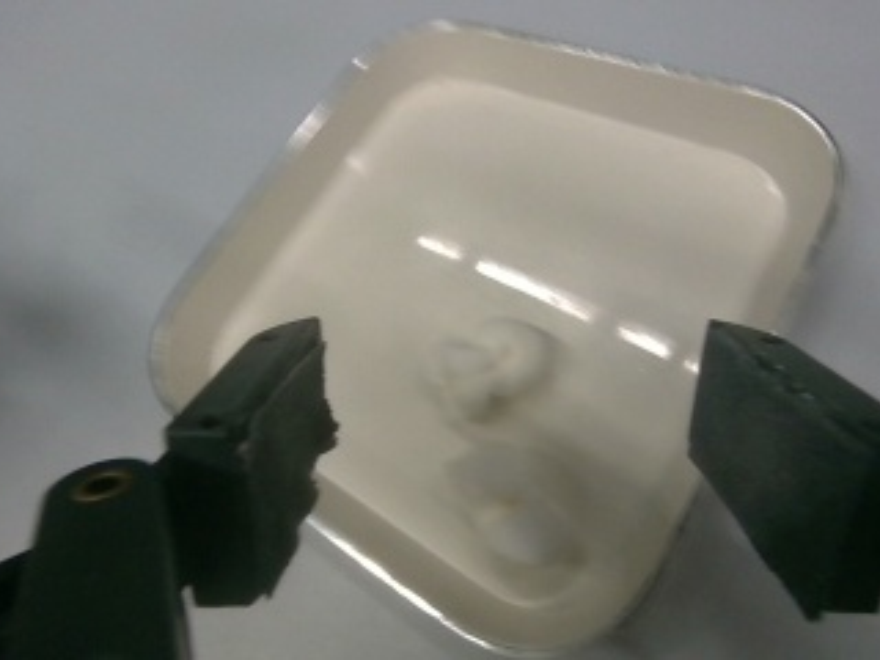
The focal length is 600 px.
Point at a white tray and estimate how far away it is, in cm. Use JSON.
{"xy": [565, 191], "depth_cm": 18.2}
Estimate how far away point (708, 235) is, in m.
0.163
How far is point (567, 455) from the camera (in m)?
0.149
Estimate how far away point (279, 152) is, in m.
0.230
